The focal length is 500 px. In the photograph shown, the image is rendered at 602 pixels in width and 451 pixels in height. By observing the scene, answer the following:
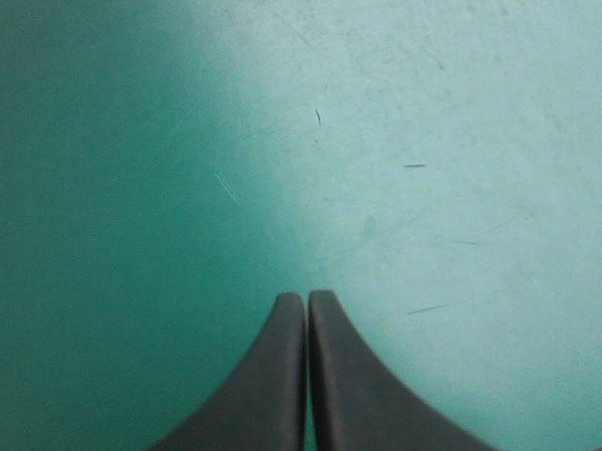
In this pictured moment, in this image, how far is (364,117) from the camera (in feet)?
0.716

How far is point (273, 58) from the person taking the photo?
23.0cm

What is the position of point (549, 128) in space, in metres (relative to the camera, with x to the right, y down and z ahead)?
(0.103, -0.041, 0.207)

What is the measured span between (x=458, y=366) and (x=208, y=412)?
14.2cm

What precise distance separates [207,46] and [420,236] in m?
0.134

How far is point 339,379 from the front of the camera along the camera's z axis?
80mm

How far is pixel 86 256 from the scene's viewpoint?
0.717ft

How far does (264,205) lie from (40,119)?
0.391 ft

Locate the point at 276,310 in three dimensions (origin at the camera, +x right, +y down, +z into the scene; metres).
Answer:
(-0.005, 0.018, 0.105)

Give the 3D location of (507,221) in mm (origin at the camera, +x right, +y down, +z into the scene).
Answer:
(83, -2, 201)

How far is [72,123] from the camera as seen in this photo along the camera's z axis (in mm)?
235

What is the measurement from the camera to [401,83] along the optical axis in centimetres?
22.0

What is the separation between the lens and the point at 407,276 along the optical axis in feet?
0.658

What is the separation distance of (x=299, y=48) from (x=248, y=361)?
17.8 centimetres

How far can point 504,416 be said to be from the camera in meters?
0.186

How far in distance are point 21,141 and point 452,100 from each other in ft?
0.656

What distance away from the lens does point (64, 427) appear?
0.203m
